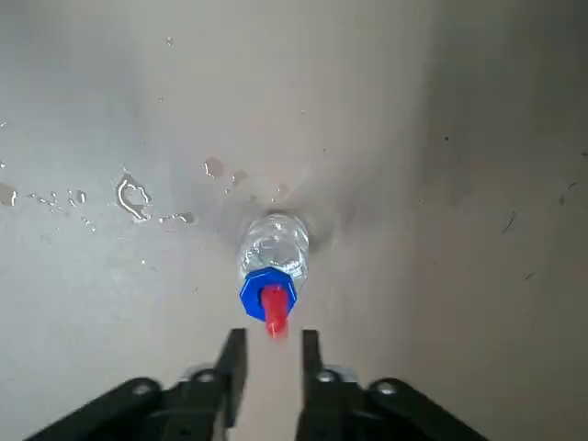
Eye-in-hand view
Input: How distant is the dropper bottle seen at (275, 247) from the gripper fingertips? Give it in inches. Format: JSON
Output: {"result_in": 4.6}
